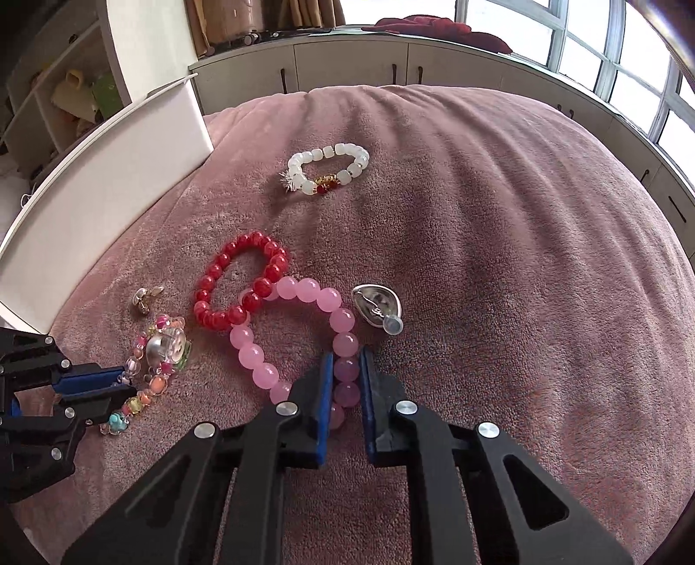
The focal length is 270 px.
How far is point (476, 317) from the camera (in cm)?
11.5
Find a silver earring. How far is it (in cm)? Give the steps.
Location: (376, 304)
Edge pixels: (351, 292), (401, 317)
Size in the image = √((401 − 351)² + (317 − 292)²) = 56 px
True size ≈ 2.6 cm
Depth = focal length × true size / size in the image = 270 × 2.6 / 56 = 12.5 cm
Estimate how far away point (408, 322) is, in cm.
12.0
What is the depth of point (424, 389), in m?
0.10
